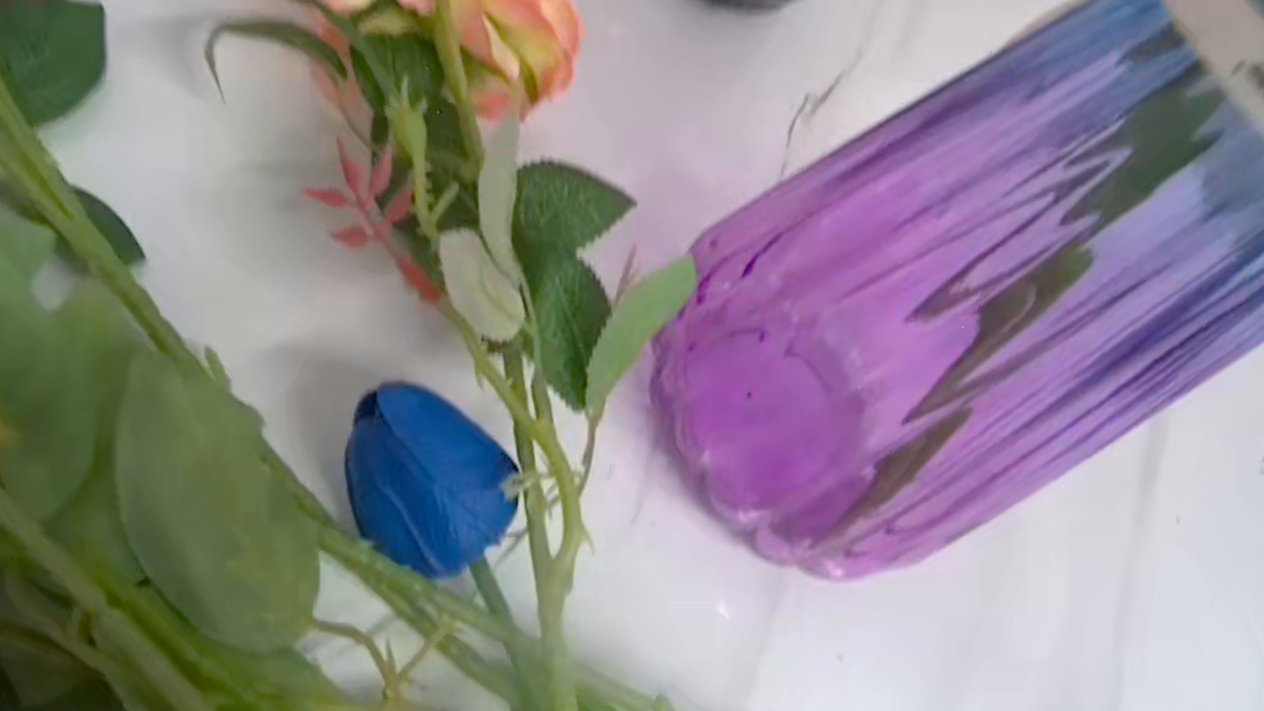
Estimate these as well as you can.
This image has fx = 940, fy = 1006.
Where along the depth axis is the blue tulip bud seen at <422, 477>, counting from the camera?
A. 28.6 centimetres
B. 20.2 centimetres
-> B.
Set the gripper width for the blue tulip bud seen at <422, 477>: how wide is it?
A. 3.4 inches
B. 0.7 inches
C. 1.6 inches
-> C.
